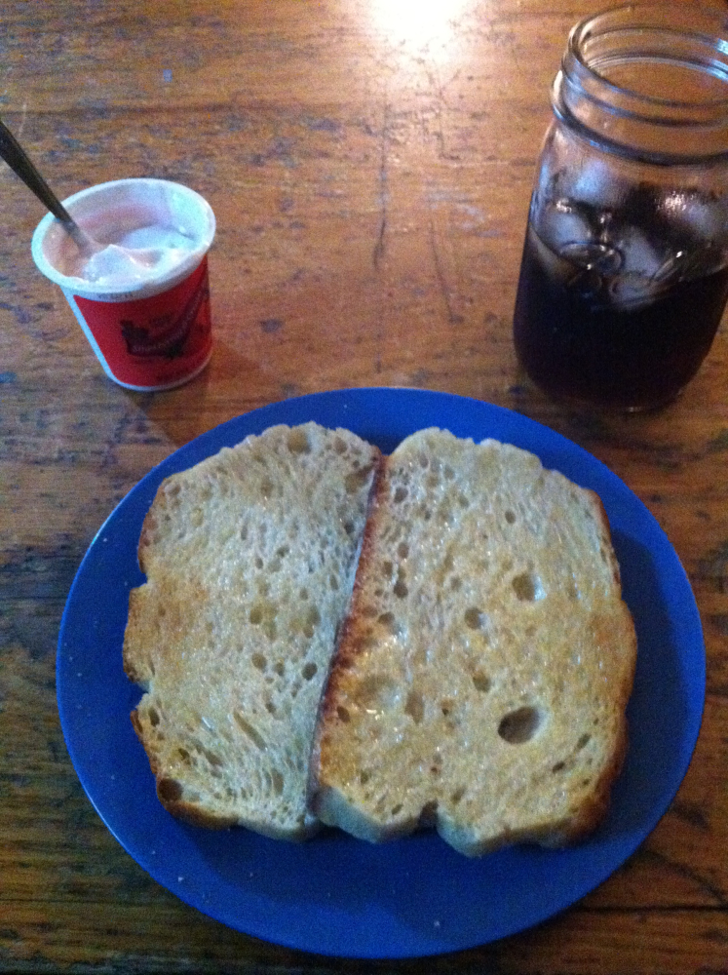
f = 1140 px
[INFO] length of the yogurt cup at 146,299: 89 mm.
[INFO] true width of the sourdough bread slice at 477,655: 102 mm.
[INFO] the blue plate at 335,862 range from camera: 366 mm.
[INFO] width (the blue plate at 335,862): 207 mm.
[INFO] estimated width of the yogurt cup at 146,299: 61 mm.
